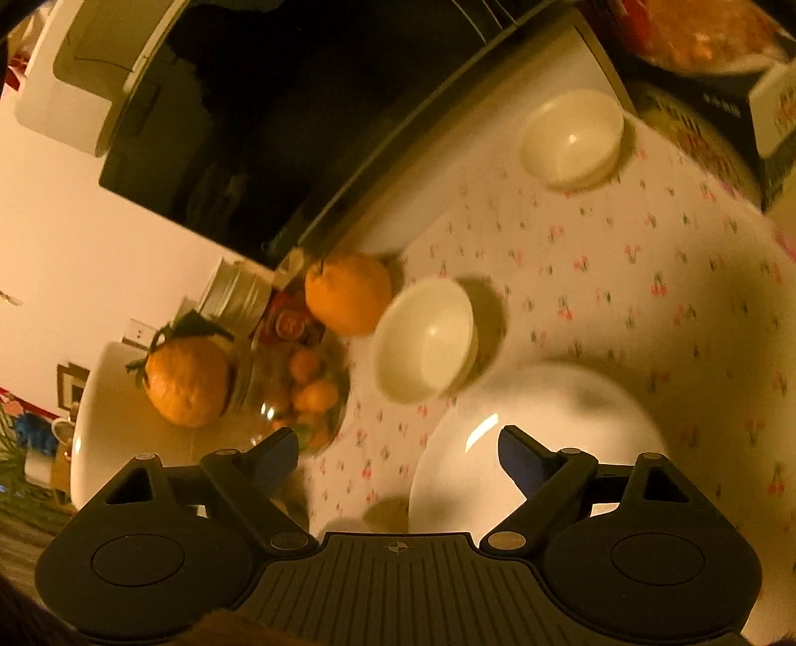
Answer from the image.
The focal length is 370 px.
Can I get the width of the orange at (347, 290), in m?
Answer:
Approx. 0.094 meters.
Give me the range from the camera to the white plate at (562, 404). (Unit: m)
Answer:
Approx. 0.217 meters.
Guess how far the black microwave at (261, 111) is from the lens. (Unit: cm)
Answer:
Approx. 26.1 centimeters.
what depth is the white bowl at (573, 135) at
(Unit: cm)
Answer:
Approx. 29.0 centimeters.
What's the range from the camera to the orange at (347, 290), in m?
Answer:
Approx. 0.380 meters.
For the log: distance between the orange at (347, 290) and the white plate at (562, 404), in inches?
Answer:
Approx. 9.6 inches.
